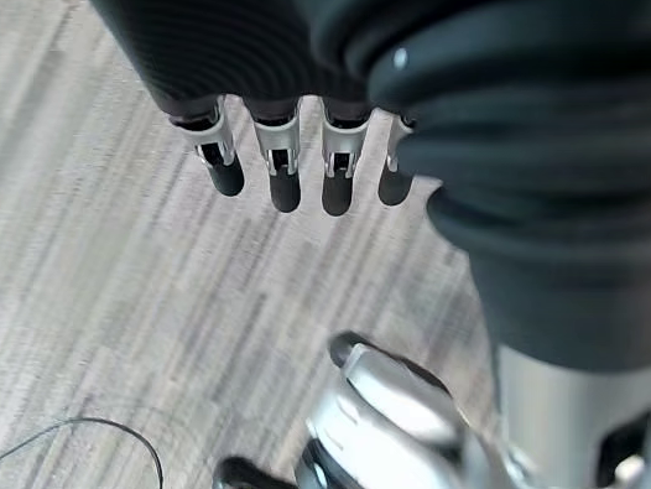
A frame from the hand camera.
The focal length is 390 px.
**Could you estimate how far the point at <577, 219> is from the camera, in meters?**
approximately 0.06 m

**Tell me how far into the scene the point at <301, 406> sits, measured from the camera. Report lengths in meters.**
approximately 0.58 m

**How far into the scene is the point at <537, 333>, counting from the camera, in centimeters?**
approximately 7 cm

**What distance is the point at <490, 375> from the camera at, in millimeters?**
approximately 555 mm

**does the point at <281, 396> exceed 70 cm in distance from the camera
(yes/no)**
no

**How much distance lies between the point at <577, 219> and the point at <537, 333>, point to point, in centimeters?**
approximately 2 cm

